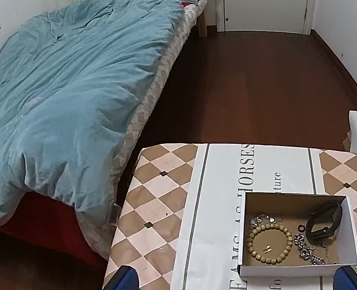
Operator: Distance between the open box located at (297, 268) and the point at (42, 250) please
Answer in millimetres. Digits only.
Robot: 1105
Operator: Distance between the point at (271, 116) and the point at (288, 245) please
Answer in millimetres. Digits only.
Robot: 1021
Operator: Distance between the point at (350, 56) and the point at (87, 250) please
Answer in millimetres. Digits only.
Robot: 1855
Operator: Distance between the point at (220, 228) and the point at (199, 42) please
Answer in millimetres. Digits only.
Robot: 2075
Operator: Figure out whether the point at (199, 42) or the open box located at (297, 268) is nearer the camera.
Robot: open box located at (297, 268)
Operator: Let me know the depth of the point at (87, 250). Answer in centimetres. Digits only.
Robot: 57.9
